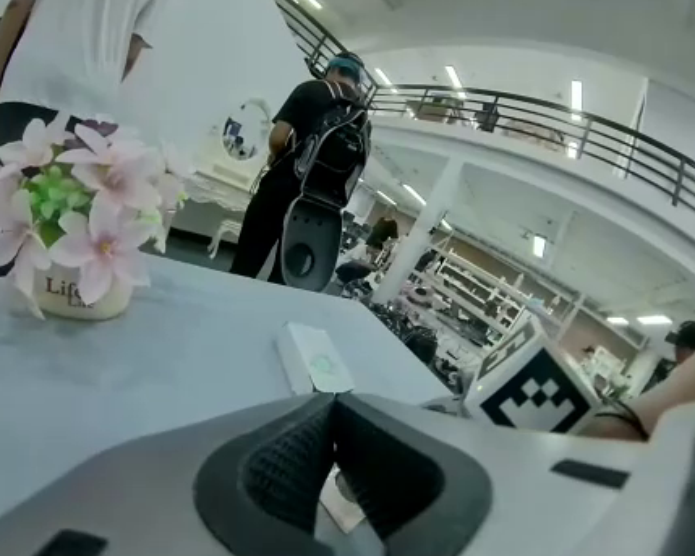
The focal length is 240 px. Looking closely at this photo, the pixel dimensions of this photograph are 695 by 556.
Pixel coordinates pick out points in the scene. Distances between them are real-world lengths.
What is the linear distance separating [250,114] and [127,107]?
1.12m

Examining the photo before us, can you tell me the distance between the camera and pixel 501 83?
4.33m

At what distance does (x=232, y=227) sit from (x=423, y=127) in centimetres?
320.6

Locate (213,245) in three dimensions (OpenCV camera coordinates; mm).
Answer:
(-1286, -307, 2136)

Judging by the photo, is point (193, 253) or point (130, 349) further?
point (193, 253)

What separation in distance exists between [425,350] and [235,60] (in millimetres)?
3210

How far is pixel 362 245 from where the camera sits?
3566 millimetres

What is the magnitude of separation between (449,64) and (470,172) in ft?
13.22

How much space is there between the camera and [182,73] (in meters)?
1.39

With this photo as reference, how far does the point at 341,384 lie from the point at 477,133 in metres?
3.74

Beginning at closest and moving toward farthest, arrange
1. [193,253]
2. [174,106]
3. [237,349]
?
[237,349], [174,106], [193,253]

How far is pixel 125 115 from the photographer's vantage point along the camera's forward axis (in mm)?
1267

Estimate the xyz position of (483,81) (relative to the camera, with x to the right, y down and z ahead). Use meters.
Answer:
(3.433, -4.783, 4.628)

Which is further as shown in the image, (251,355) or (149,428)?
(251,355)

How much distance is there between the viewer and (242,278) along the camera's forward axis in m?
0.44

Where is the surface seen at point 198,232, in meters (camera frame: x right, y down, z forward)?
(-1.554, -0.471, 2.272)

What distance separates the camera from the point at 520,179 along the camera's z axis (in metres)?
2.53

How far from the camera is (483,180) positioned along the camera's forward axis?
339.3 centimetres

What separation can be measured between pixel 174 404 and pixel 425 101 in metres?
5.09

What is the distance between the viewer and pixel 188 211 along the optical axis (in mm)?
2082

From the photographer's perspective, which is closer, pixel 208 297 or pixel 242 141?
pixel 208 297

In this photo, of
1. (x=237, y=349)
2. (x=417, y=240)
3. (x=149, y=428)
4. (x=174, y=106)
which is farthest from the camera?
(x=417, y=240)

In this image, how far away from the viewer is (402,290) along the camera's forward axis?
358.6cm
